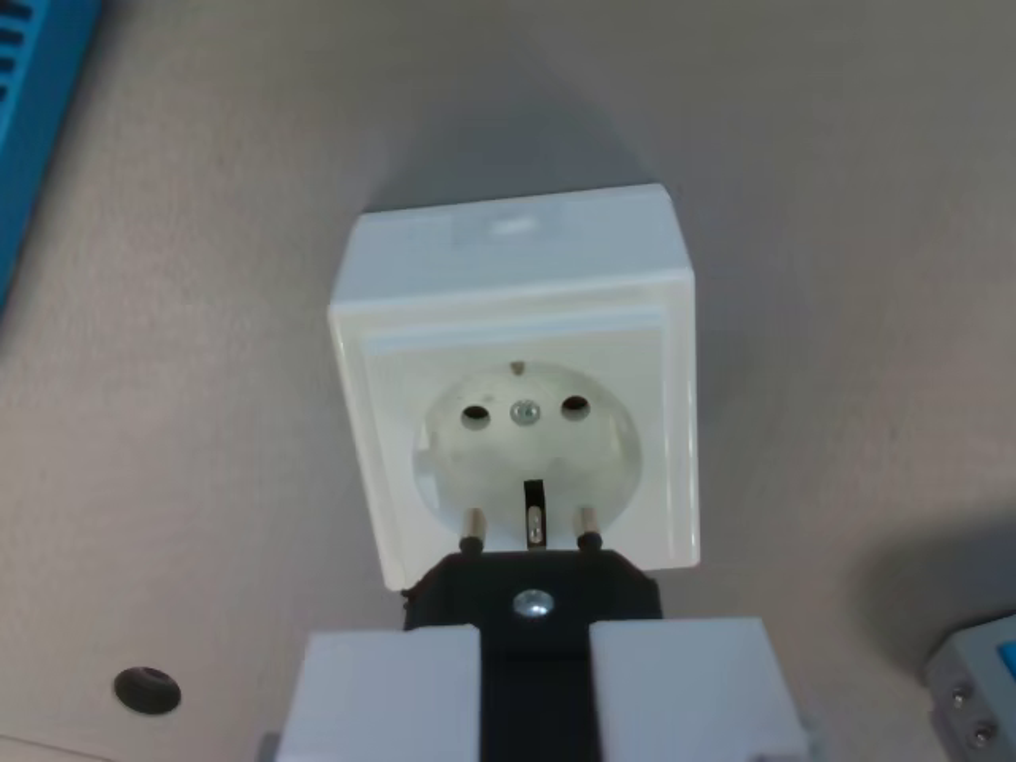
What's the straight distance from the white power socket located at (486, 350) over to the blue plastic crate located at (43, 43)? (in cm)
I'd say 8.7 centimeters.
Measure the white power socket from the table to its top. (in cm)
It stands 5.1 centimeters high.
